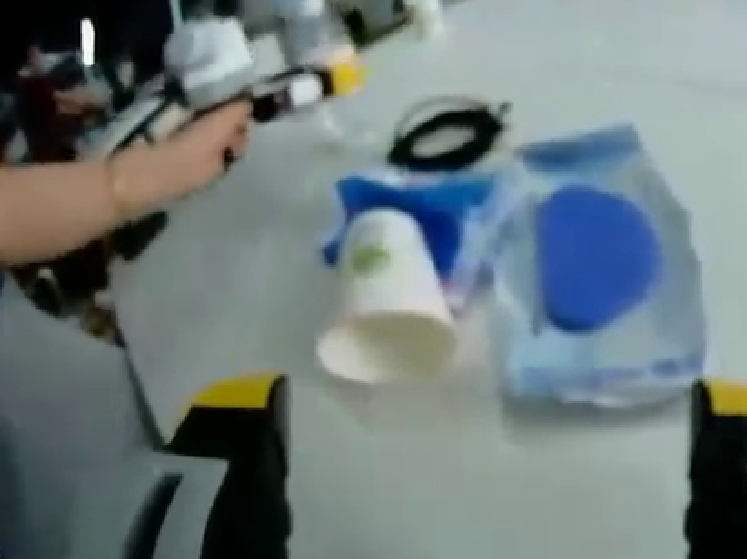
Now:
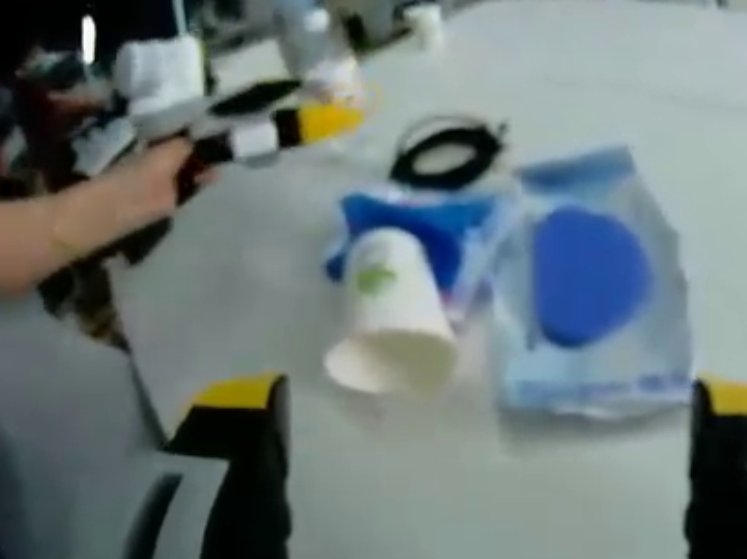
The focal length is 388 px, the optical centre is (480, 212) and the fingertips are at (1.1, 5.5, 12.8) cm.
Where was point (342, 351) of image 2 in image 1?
[335, 337]
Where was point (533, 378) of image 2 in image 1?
[538, 364]
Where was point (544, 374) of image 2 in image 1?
[550, 360]
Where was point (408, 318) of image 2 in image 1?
[403, 300]
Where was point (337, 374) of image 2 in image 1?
[330, 363]
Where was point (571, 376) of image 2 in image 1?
[579, 362]
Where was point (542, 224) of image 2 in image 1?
[546, 204]
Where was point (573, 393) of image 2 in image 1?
[581, 379]
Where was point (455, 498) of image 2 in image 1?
[456, 492]
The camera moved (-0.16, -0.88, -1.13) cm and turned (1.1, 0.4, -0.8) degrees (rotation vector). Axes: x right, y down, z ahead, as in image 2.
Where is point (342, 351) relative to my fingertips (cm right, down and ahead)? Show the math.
In image 1: (335, 337)
Lens distortion: significant, but it mostly cancels in the depth
Corrected for the turn = (335, 337) rotated by (-1.1, -0.4, 0.8) degrees = (329, 344)
Disparity in x = 329 − 342 = -13 px
Pixels from centre = 329 − 480 = -151 px
Depth = (focal length × move right − pixels from centre × move ahead) ÷ disparity = (388 × (-0.16) − (-151) × (-1.13)) ÷ (-13) = (-62.08 − 170.63) ÷ (-13) = -232.71 ÷ (-13) = 17.9 cm
Right of the camera ≈ -7.0 cm
Down from the camera ≈ 7.1 cm
From the fingertips = (right, down, depth) − fingertips = (-7.0, 7.1, 17.9) − (1.1, 5.5, 12.8) = (-8.1, 1.6, 5.1) cm
Is that point where the fingertips would close? no
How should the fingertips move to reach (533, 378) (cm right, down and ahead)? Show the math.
In image 1: (538, 364)
Lens distortion: small
Corrected for the turn = (538, 364) rotated by (-1.1, -0.4, 0.8) degrees = (533, 373)
Disparity in y = 373 − 378 = -5 px, too small to triangulate
Estimated depth ≈ 19.7 cm
Right of the camera ≈ 2.9 cm
Down from the camera ≈ 9.1 cm
From the fingertips = (right, down, depth) − fingertips = (2.9, 9.1, 19.7) − (1.1, 5.5, 12.8) = (1.8, 3.6, 6.9) cm
Is that point where the fingertips would close? no
